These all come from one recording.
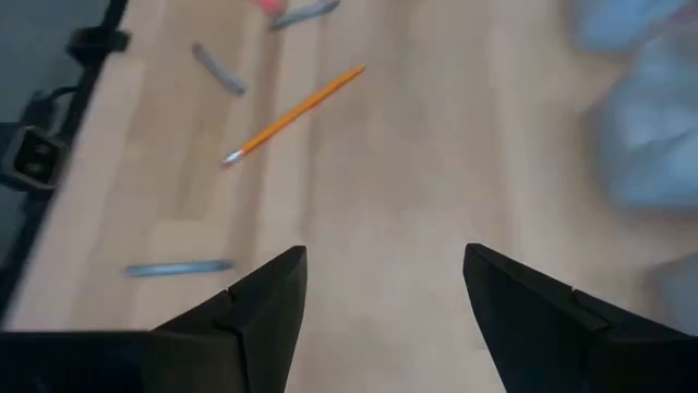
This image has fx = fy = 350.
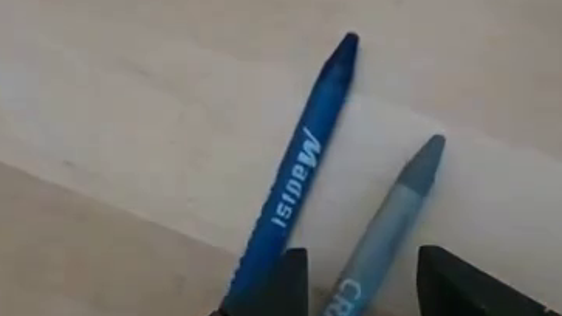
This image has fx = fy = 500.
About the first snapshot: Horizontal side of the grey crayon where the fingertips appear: right
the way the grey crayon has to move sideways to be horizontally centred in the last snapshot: left.
